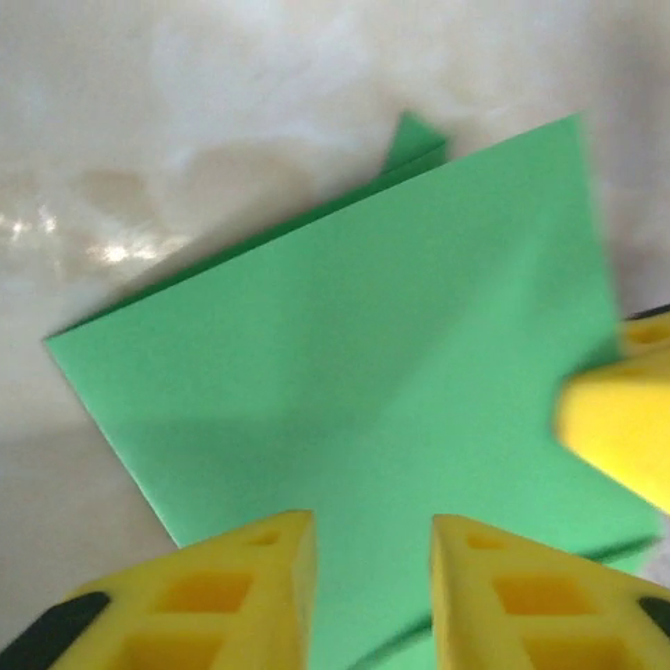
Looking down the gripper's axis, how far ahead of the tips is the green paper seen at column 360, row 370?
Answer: 0.019m
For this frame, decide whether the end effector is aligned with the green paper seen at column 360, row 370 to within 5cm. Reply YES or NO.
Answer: YES
